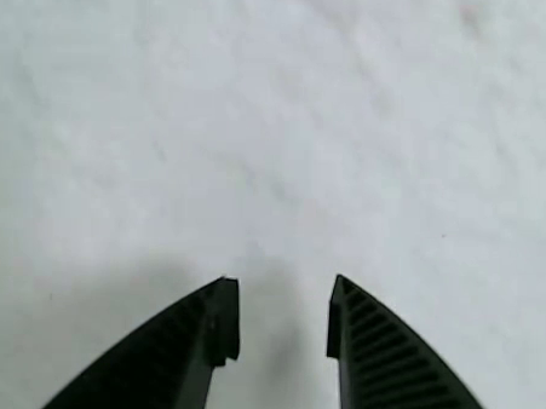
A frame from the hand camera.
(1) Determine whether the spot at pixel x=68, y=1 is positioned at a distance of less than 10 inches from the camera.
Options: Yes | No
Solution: Yes
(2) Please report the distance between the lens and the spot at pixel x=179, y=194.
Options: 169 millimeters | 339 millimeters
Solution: 169 millimeters
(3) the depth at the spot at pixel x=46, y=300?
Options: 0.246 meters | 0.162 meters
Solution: 0.162 meters
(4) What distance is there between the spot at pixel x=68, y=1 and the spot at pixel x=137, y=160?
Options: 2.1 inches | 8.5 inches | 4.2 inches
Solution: 2.1 inches
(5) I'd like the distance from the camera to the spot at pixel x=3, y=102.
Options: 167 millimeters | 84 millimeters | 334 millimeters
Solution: 167 millimeters
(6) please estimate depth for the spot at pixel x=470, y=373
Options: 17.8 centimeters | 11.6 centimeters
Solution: 17.8 centimeters
